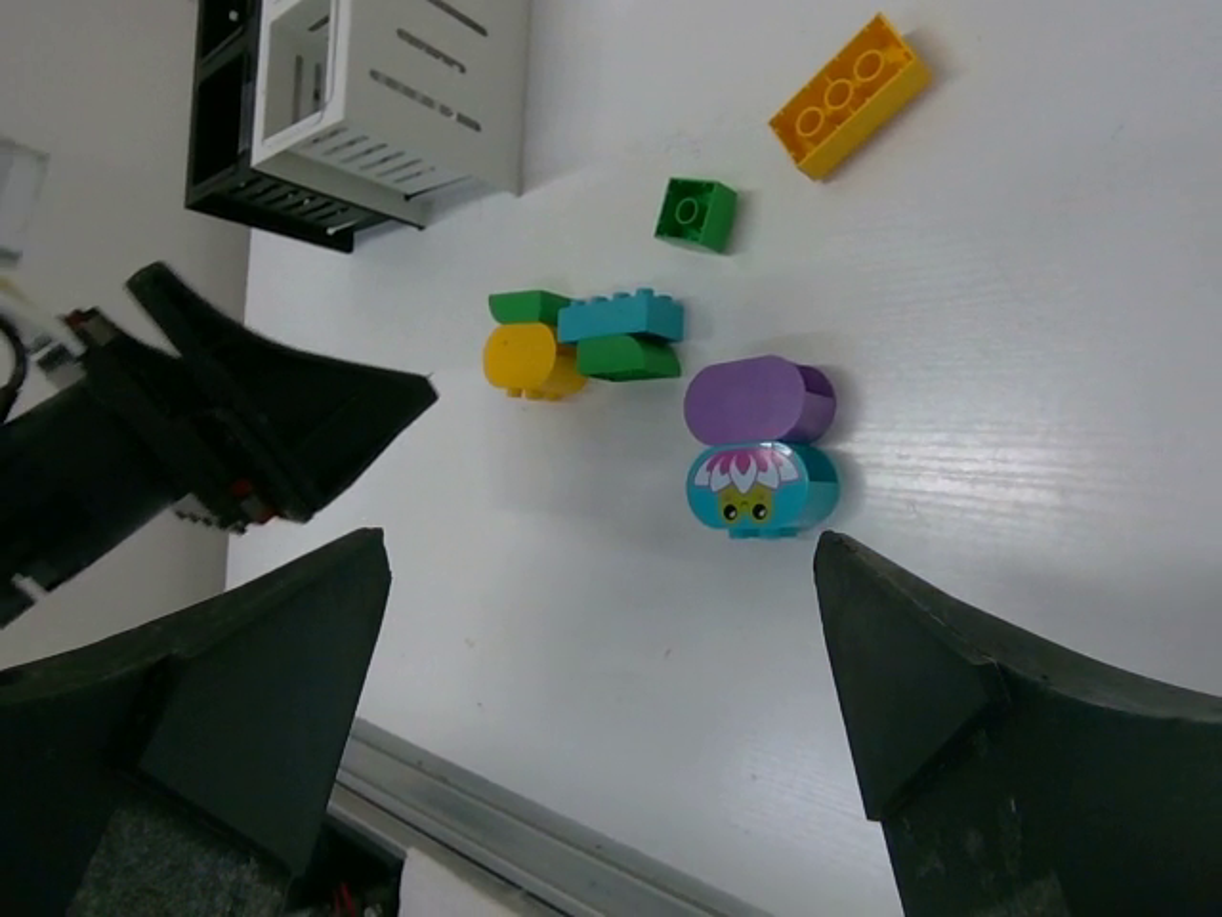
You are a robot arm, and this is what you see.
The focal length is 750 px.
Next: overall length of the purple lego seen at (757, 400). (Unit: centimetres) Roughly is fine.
The physical length of the purple lego seen at (757, 400) comes to roughly 7 centimetres.
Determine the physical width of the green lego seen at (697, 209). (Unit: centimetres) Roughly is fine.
The span of the green lego seen at (697, 209) from edge to edge is 4 centimetres.
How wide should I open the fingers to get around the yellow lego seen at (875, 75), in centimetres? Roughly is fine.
Measured across, the yellow lego seen at (875, 75) comes to 4 centimetres.
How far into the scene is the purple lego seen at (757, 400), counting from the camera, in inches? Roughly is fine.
The purple lego seen at (757, 400) is at a depth of 13 inches.
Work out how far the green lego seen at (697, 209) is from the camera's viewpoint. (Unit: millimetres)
From where the picture was taken, the green lego seen at (697, 209) is about 375 millimetres away.
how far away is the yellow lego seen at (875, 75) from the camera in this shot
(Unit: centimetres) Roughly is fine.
The yellow lego seen at (875, 75) sits 32 centimetres from the camera.
